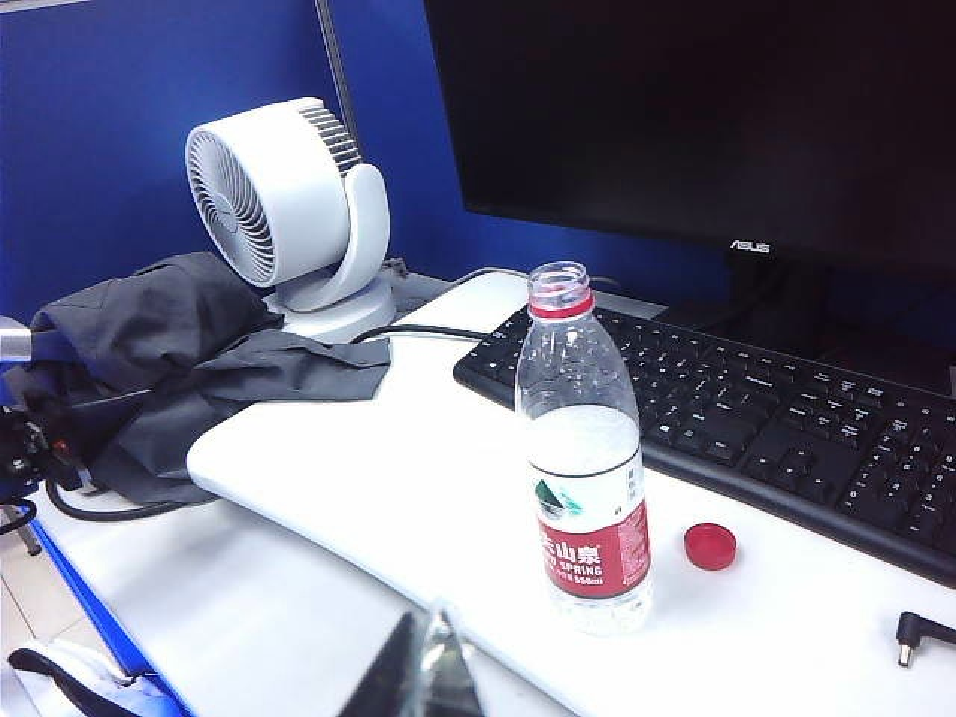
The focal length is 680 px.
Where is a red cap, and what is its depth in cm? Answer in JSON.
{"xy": [710, 544], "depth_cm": 44.3}
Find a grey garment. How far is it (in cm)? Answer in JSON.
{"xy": [178, 359], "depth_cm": 66.9}
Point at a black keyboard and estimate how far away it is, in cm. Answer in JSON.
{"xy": [746, 410], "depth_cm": 52.8}
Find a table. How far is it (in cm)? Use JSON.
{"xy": [374, 492], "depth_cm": 55.0}
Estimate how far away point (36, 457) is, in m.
0.47
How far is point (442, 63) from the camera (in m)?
0.63
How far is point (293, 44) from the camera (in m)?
0.93
